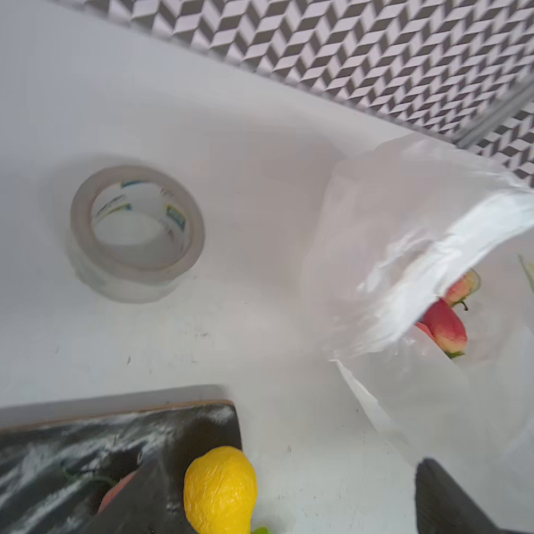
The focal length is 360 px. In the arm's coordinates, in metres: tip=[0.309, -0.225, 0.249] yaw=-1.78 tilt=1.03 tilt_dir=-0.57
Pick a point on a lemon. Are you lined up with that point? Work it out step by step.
Lemon: pixel (220, 487)
Spot straight below the gripper: (120, 466)
Offset right in the picture ≈ 0.059 m
Offset up in the picture ≈ -0.012 m
Picture right, in the arm's axes = (cos(yaw), sin(yaw)) = (cos(-1.78), sin(-1.78)) = (-0.208, -0.978)
Picture up, in the arm's axes = (-sin(yaw), cos(yaw)) = (0.978, -0.208)
Move = offset right × picture right + offset up × picture up = 0.059 × (-0.208, -0.978) + (-0.012) × (0.978, -0.208) = (-0.024, -0.055) m
Goal = tip + move = (0.309, -0.225) + (-0.024, -0.055) = (0.285, -0.280) m
Distance to move = √((-0.024)² + (-0.055)²) = 0.060 m
Lined up (within 0.02 m)? 0.060 ≥ 0.02, so no
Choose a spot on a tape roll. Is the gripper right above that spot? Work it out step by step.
Tape roll: pixel (137, 226)
Spot straight below the gripper: (120, 466)
Offset right in the picture ≈ -0.018 m (measured in the arm's xy plane; from this camera angle, the point appears right of the landing spot)
Offset up in the picture ≈ 0.189 m
Picture right, in the arm's axes = (cos(yaw), sin(yaw)) = (cos(-1.78), sin(-1.78)) = (-0.208, -0.978)
Picture up, in the arm's axes = (-sin(yaw), cos(yaw)) = (0.978, -0.208)
Move = offset right × picture right + offset up × picture up = -0.018 × (-0.208, -0.978) + 0.189 × (0.978, -0.208) = (0.189, -0.022) m
Goal = tip + move = (0.309, -0.225) + (0.189, -0.022) = (0.498, -0.247) m
Distance to move = √(0.189² + (-0.022)²) = 0.190 m
Lined up (within 0.02 m)? 0.190 ≥ 0.02, so no
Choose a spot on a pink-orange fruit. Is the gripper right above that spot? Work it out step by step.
Pink-orange fruit: pixel (444, 323)
Spot straight below the gripper: (120, 466)
Offset right in the picture ≈ 0.334 m
Offset up in the picture ≈ 0.142 m
Picture right, in the arm's axes = (cos(yaw), sin(yaw)) = (cos(-1.78), sin(-1.78)) = (-0.208, -0.978)
Picture up, in the arm's axes = (-sin(yaw), cos(yaw)) = (0.978, -0.208)
Move = offset right × picture right + offset up × picture up = 0.334 × (-0.208, -0.978) + 0.142 × (0.978, -0.208) = (0.069, -0.356) m
Goal = tip + move = (0.309, -0.225) + (0.069, -0.356) = (0.378, -0.581) m
Distance to move = √(0.069² + (-0.356)²) = 0.363 m
Lined up (within 0.02 m)? 0.363 ≥ 0.02, so no
